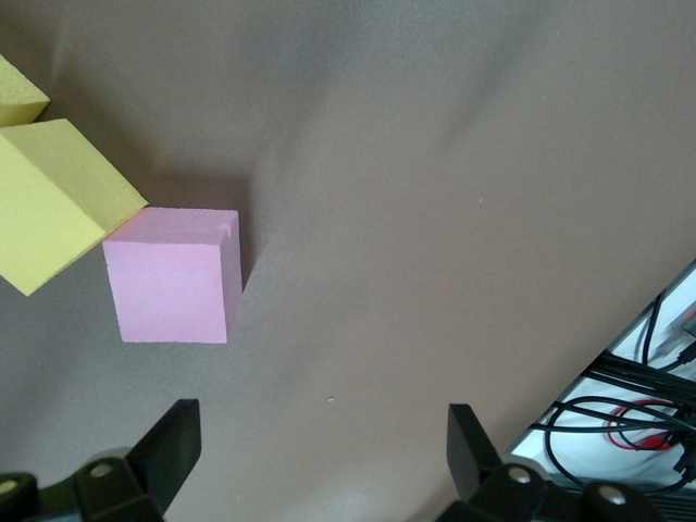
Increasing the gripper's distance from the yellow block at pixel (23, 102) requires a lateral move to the right.
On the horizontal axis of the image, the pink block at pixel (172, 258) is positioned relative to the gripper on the left.
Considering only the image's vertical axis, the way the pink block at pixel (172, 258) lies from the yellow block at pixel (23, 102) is down.
